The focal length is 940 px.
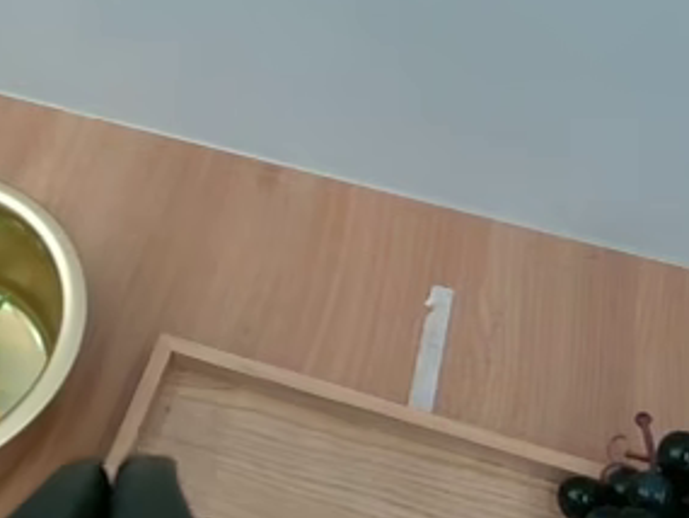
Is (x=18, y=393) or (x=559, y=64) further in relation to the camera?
(x=559, y=64)

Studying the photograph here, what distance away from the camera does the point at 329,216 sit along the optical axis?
0.538m

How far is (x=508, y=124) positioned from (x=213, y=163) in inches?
6.66

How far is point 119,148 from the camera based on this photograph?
1.792ft

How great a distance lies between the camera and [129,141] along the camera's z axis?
550 mm

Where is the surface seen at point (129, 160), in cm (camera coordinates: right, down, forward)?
(-12.7, -5.8, 54.1)

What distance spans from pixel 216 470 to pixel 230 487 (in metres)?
0.010

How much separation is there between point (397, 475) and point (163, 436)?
109 millimetres

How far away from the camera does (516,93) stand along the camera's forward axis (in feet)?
1.574

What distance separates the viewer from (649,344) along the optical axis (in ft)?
1.689

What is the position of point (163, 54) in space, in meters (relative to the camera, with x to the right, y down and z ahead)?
(-0.100, -0.113, 0.508)

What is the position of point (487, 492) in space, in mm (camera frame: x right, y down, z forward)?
(63, 106, 439)

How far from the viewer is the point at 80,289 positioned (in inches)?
15.74

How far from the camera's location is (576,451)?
47.0 cm

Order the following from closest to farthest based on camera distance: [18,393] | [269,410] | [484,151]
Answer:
[18,393] → [269,410] → [484,151]

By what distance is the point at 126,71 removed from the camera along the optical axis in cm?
52.3

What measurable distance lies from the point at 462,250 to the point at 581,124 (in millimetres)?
95

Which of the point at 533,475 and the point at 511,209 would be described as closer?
the point at 533,475

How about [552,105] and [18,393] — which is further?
[552,105]

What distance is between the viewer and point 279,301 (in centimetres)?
49.6

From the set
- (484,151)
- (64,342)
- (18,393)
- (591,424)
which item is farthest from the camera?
(484,151)

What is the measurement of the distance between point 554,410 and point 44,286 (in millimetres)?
256
